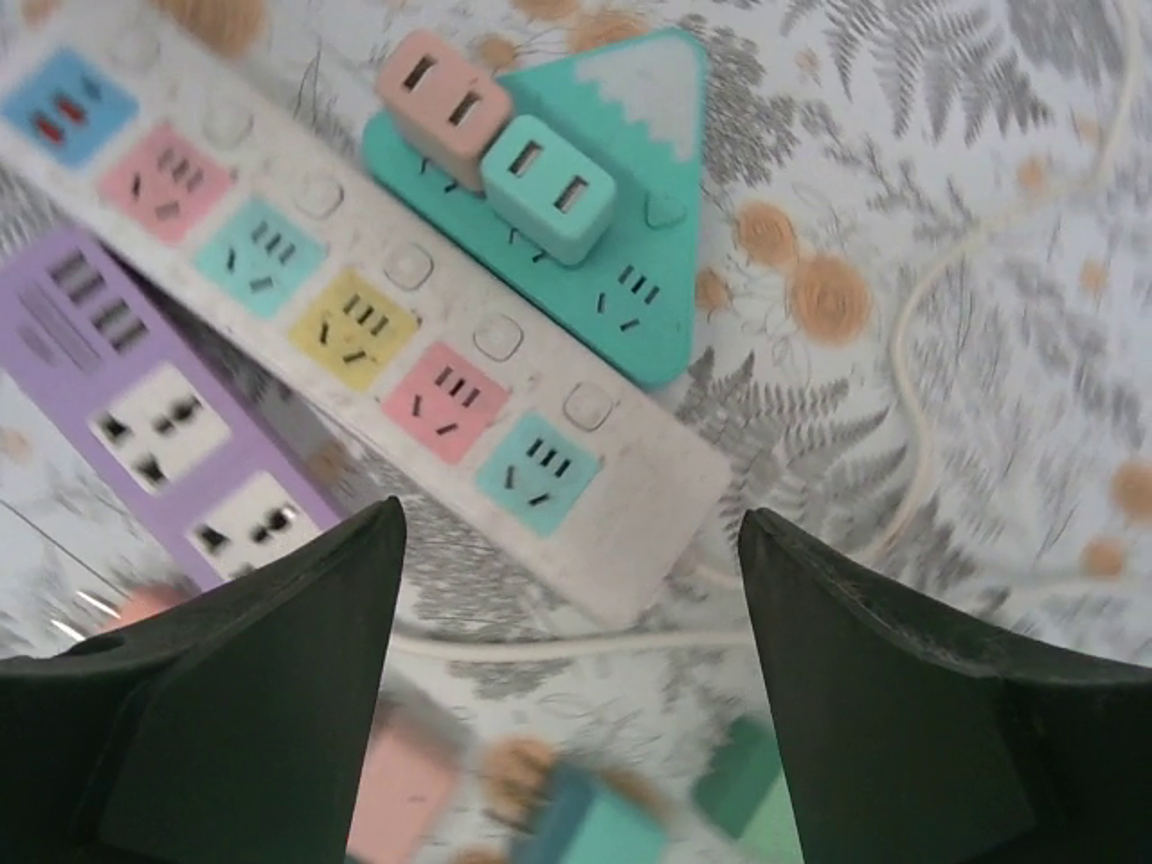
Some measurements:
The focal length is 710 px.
Q1. Find the depth of the purple socket strip. (in centimeters)
A1. 23.9cm

Q2. is the salmon-pink rectangular plastic plug at pixel (445, 103) over 10cm wide
A2. no

Q3. How far away from the viewer does the salmon-pink rectangular plastic plug at pixel (445, 103) sit in centimeters?
A3. 21.9cm

